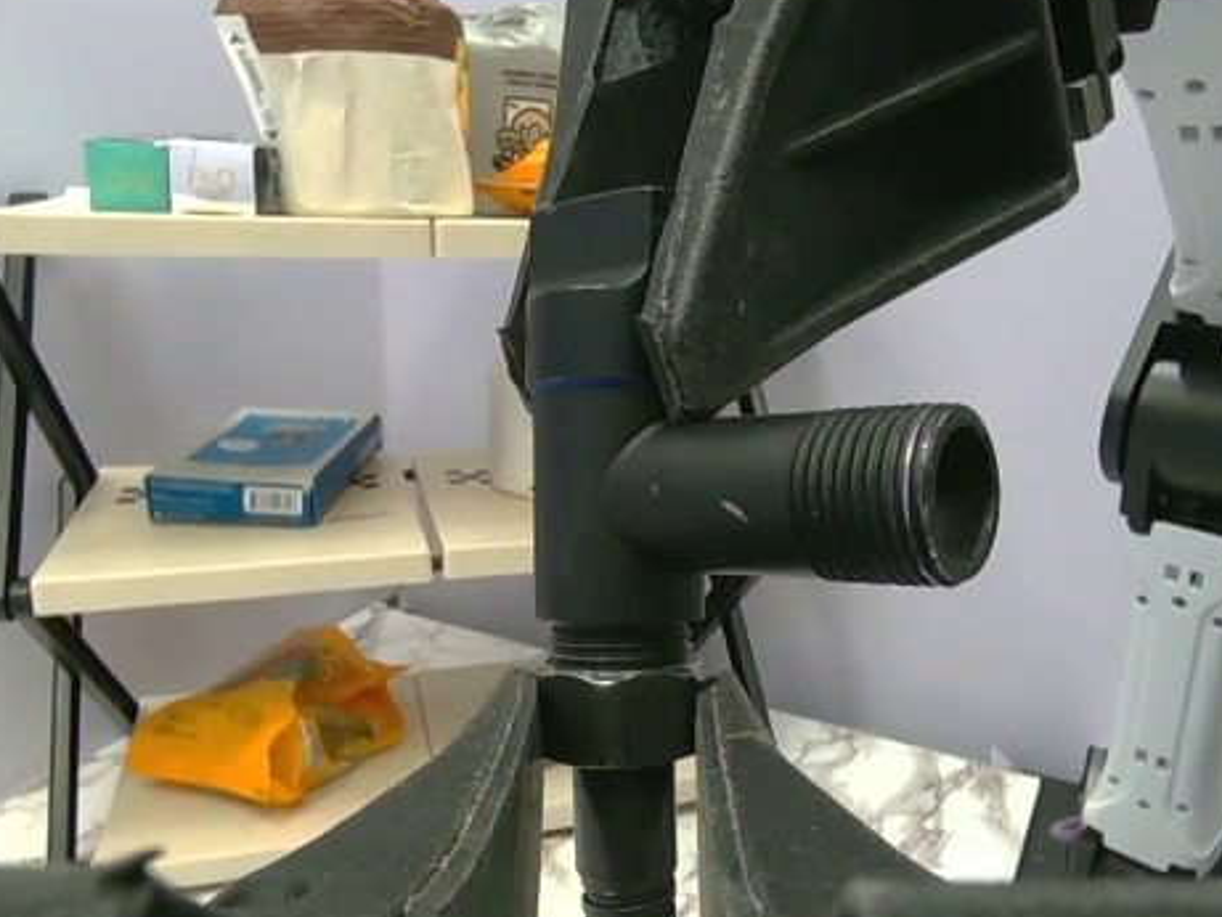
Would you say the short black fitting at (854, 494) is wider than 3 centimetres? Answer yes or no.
No
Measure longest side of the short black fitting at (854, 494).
4.9 centimetres
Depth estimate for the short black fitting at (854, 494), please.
10.9 centimetres
